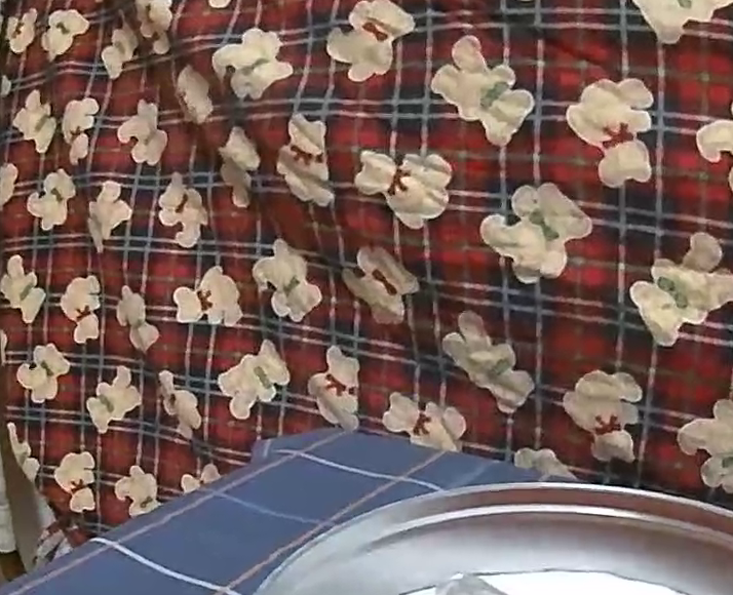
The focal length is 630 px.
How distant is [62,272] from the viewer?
0.688 meters

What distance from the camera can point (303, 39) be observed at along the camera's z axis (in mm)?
505

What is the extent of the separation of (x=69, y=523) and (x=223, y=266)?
0.402m

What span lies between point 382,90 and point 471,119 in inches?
2.98

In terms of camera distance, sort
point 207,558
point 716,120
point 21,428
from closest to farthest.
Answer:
point 207,558, point 716,120, point 21,428

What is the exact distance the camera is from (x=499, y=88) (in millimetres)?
431

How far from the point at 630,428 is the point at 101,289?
0.563 meters

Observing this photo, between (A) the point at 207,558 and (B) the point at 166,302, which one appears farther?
(B) the point at 166,302

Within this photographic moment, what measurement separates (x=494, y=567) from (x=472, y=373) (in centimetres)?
21.9

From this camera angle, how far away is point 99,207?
0.642 meters

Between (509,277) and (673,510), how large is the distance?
21.5 cm

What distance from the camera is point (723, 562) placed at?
24.2 centimetres

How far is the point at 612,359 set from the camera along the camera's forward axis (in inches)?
16.38

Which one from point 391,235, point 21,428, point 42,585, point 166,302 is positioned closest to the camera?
point 42,585

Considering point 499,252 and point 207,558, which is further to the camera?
point 499,252

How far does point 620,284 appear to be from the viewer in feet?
1.328

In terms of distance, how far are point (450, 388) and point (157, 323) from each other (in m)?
0.321

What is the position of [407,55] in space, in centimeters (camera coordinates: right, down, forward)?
(3.2, -18.9, 46.2)

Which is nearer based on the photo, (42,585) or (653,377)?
(42,585)

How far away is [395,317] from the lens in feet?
1.681

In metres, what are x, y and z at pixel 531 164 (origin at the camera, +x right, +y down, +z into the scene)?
(0.114, -0.097, 0.426)

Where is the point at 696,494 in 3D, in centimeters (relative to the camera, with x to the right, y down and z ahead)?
(24.7, 13.1, 40.1)

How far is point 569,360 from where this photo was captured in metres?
0.434
